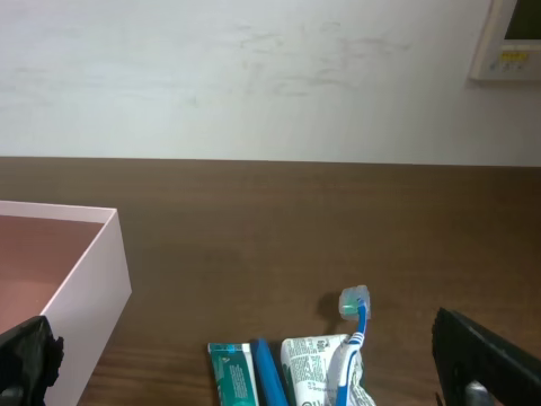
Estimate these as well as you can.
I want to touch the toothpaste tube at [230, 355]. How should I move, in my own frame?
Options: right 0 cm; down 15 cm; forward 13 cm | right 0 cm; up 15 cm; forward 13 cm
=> right 0 cm; down 15 cm; forward 13 cm
